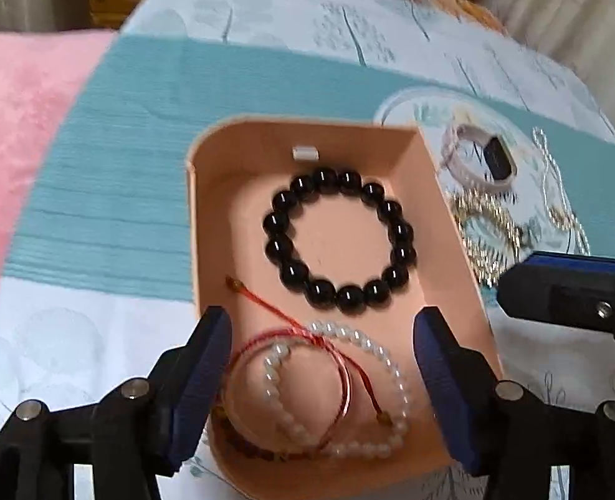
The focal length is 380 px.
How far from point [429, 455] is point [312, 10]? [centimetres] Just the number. 40.8
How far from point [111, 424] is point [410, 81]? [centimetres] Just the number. 34.9
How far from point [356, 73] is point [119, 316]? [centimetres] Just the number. 27.1
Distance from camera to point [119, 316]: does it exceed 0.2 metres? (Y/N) N
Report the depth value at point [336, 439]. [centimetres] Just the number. 16.3
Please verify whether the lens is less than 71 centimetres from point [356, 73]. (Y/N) Y
